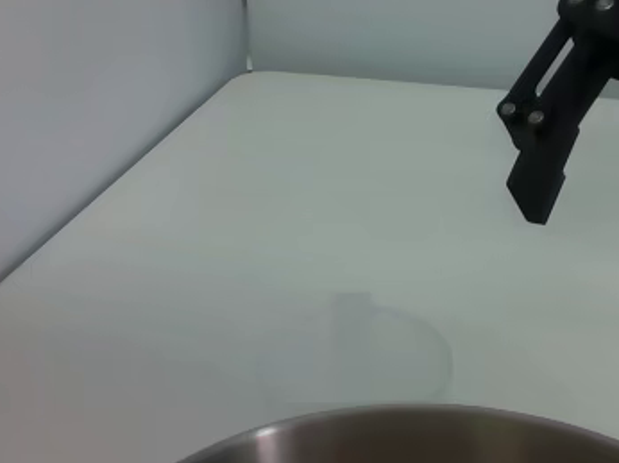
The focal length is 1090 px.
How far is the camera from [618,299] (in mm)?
558

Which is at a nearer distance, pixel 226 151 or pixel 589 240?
pixel 589 240

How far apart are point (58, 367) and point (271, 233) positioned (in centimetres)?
15.9

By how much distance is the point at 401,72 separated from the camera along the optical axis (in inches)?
33.99

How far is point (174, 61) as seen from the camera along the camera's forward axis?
782mm

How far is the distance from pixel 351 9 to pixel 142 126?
209 millimetres

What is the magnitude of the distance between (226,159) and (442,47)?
0.706 feet

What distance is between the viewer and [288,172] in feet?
2.32

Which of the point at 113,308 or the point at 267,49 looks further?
the point at 267,49

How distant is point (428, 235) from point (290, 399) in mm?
165

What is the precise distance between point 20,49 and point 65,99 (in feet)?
0.18

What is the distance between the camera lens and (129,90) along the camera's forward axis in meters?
0.72

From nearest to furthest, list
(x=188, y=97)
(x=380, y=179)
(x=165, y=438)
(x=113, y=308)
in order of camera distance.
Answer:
(x=165, y=438) → (x=113, y=308) → (x=380, y=179) → (x=188, y=97)

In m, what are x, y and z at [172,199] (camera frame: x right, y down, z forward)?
(-0.086, -0.020, 0.682)

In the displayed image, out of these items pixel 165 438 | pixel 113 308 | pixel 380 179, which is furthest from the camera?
pixel 380 179

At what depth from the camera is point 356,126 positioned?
764 mm

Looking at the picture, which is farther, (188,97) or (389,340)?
(188,97)

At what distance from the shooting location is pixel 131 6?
712mm

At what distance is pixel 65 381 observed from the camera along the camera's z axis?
520mm

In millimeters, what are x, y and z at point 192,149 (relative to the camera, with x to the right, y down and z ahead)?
(-80, -57, 746)

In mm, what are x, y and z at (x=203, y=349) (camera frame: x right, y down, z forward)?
(-53, 58, 538)

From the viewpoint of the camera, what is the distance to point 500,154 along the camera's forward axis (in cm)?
71.2

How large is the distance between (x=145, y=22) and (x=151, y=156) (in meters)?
0.09
